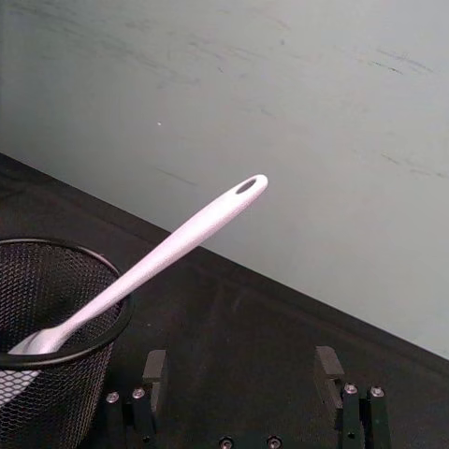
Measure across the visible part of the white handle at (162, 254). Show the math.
Actual size ≈ 12.9 cm
Opposite edges: (61, 331), (266, 177)
Size in pixels = √((266 - 61)² + (331 - 177)²) = 256 px
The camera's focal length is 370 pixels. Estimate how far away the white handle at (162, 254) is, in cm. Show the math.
Depth = focal length × actual size / size in pixels = 370 × 12.9 / 256 = 18.6 cm
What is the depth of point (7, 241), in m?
0.193
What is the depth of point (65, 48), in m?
0.741
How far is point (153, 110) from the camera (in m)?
0.731
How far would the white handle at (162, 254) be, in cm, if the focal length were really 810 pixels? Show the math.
Depth = focal length × actual size / size in pixels = 810 × 12.9 / 256 = 40.8 cm
